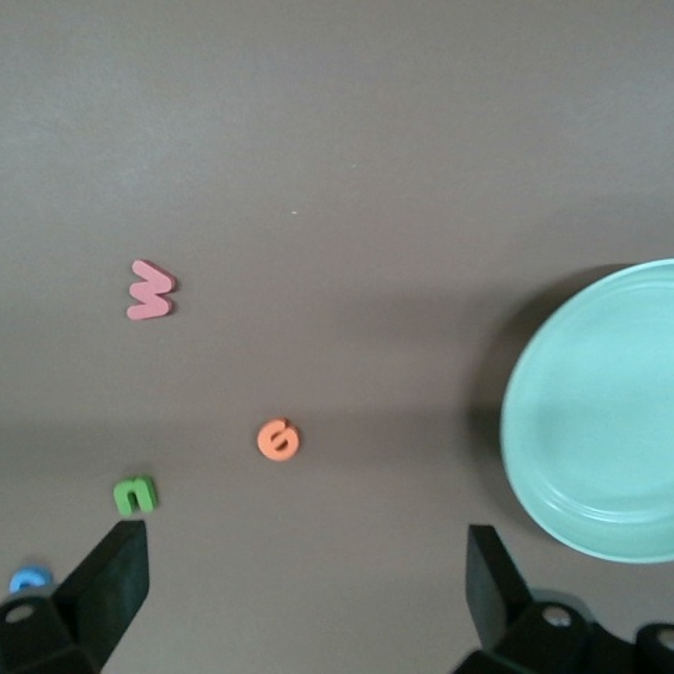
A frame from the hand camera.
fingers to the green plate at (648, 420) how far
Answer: Estimated at 28.1 centimeters.
